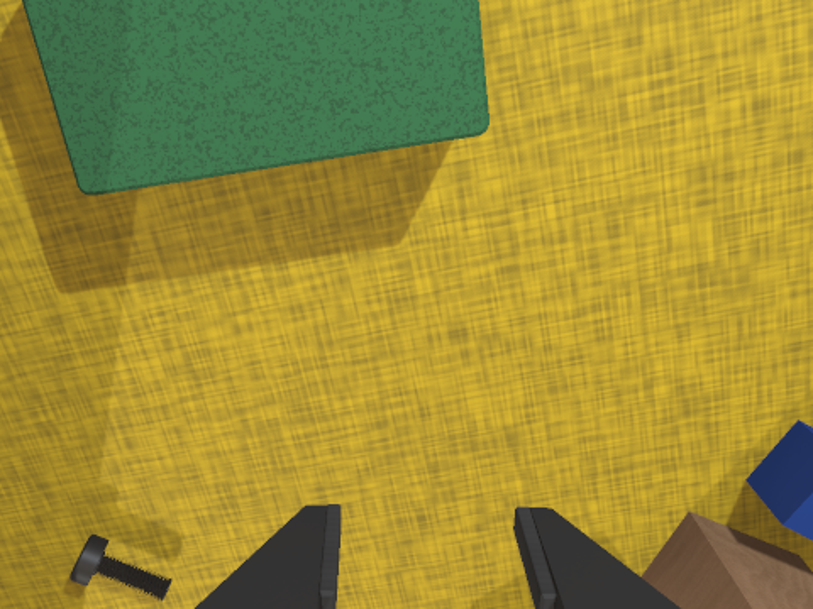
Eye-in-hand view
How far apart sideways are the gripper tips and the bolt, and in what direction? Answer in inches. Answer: Roughly 3.6 inches to the left.
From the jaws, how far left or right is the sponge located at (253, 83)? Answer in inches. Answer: Best guess: 1.4 inches to the left.
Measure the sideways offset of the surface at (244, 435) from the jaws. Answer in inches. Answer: My estimate is 1.9 inches to the left.
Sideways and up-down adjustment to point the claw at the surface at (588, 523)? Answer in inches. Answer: Needs 2.4 inches to the right and 2.9 inches down to point at the surface at (588, 523).
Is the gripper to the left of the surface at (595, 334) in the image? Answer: Yes.
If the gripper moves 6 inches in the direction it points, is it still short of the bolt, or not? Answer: No.
